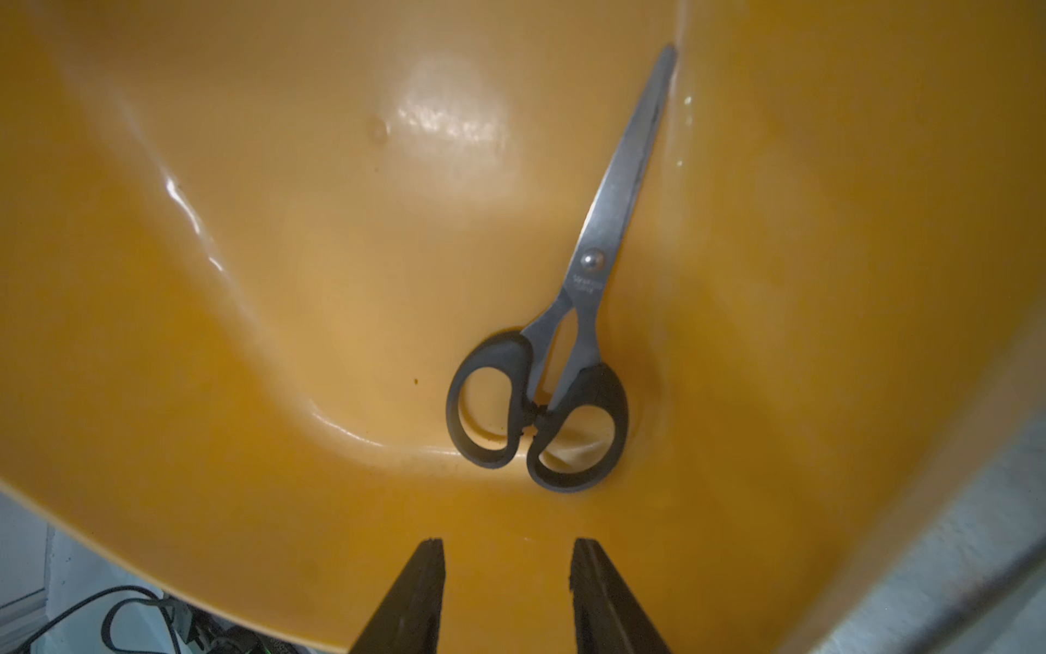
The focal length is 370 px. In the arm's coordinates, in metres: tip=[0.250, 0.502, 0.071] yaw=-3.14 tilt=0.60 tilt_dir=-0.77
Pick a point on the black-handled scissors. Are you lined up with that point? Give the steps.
Black-handled scissors: at (514, 350)
Spot straight below the gripper: (564, 481)
Error right in the image ≈ -0.011 m
Error up in the image ≈ 0.046 m
Image right, in the arm's axes = (cos(yaw), sin(yaw)) = (cos(-3.14), sin(-3.14)) = (-1.000, -0.002)
Image up, in the arm's axes = (-sin(yaw), cos(yaw)) = (0.002, -1.000)
Move = error right × image right + error up × image up = -0.011 × (-1.000, -0.002) + 0.046 × (0.002, -1.000) = (0.011, -0.046) m
Target = tip + move = (0.250, 0.502) + (0.011, -0.046) = (0.261, 0.456) m
Length of the move = √(0.011² + (-0.046)²) = 0.047 m
Lined up (within 0.02 m)? 0.047 ≥ 0.02, so no
